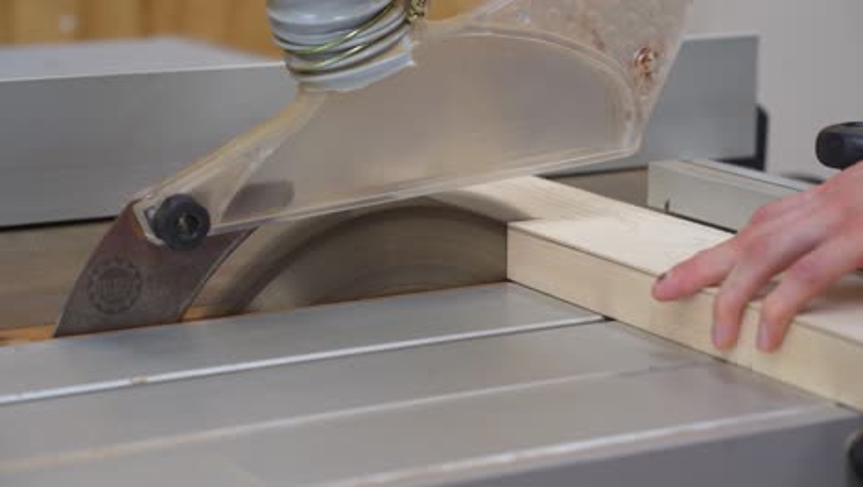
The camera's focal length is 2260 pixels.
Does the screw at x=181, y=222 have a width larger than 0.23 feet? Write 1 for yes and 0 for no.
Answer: 0
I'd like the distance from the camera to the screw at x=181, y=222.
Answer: Approximately 4.1 feet.
